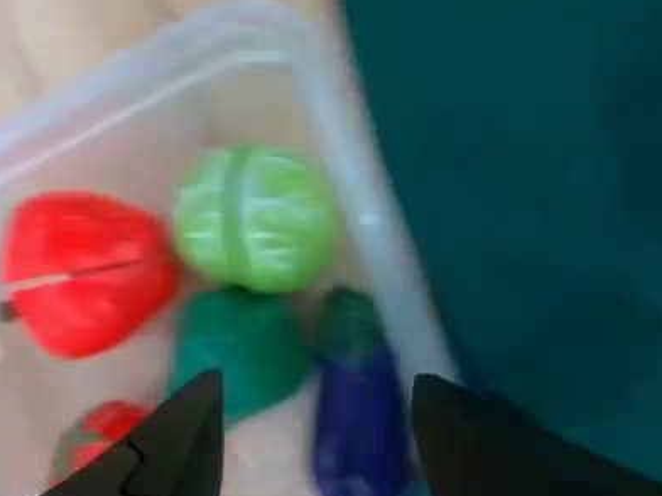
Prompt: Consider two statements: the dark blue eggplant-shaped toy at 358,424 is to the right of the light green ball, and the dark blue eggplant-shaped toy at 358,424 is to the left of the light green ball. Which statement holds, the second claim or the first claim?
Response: the first claim

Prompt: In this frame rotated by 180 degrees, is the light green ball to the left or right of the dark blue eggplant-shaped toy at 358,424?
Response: right

